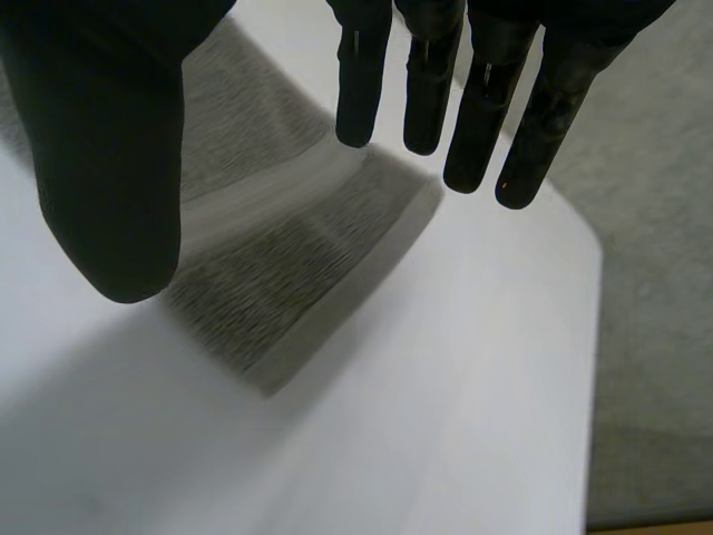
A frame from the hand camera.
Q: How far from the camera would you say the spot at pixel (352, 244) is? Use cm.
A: 31.1 centimetres
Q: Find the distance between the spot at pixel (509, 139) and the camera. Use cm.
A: 64.2 centimetres
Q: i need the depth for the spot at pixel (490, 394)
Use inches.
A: 12.4 inches
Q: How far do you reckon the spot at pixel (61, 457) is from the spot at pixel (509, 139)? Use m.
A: 0.641 metres
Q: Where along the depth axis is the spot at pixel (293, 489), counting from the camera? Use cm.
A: 19.7 centimetres
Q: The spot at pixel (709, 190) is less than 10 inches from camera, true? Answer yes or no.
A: no
